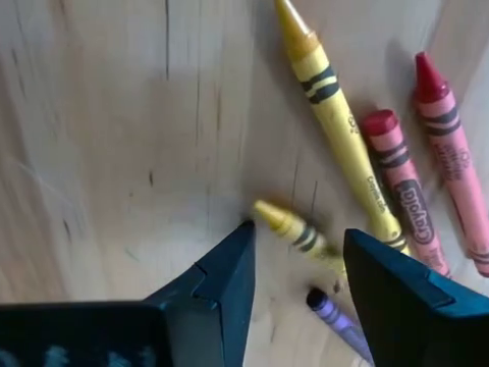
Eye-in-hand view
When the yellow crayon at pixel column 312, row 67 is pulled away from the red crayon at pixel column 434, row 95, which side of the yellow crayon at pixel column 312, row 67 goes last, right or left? right
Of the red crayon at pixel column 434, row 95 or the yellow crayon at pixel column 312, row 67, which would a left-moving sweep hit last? the yellow crayon
